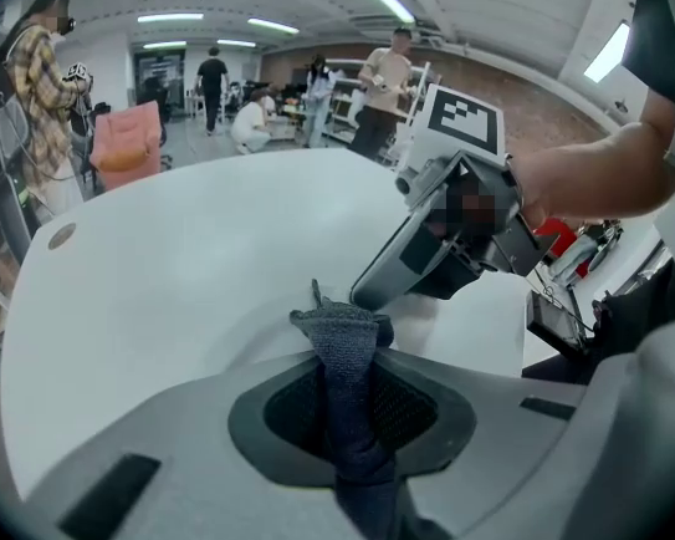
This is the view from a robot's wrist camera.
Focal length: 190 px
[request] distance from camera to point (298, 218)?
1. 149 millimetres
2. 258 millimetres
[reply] 2
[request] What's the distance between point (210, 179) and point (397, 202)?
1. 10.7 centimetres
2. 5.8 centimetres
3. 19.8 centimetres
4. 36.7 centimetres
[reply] 4
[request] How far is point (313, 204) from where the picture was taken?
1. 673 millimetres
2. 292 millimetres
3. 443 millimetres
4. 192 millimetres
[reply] 2
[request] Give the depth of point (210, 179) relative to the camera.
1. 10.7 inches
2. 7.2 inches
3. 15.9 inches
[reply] 1
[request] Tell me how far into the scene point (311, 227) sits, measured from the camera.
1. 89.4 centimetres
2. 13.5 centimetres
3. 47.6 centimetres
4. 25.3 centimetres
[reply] 4
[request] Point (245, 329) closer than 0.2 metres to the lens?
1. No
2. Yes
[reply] 2
